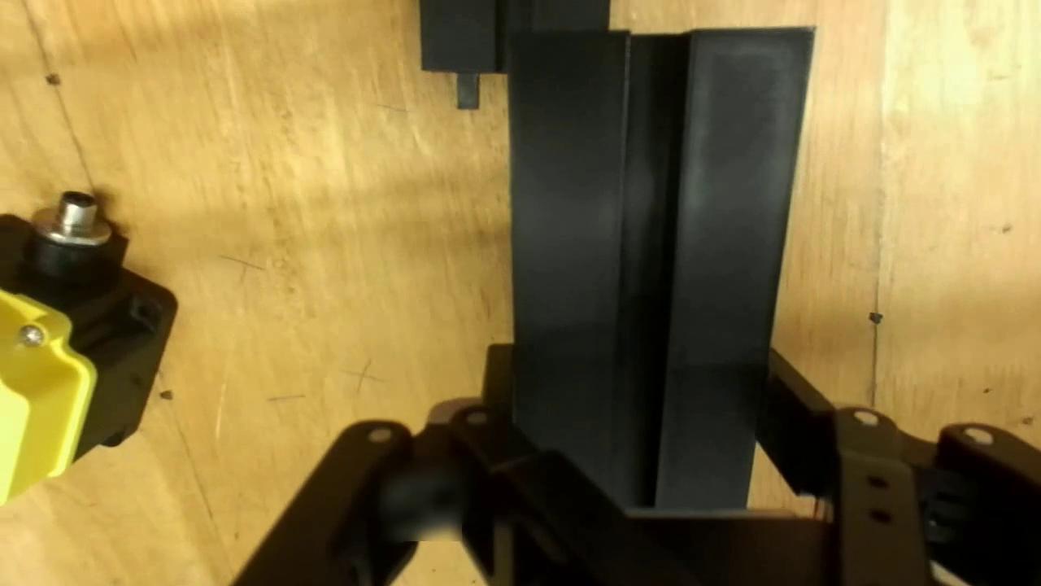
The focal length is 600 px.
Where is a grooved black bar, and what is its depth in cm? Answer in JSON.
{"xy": [750, 63], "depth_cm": 12.1}
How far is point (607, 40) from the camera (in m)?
0.121
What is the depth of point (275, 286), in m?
0.248
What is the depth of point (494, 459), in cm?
10.5
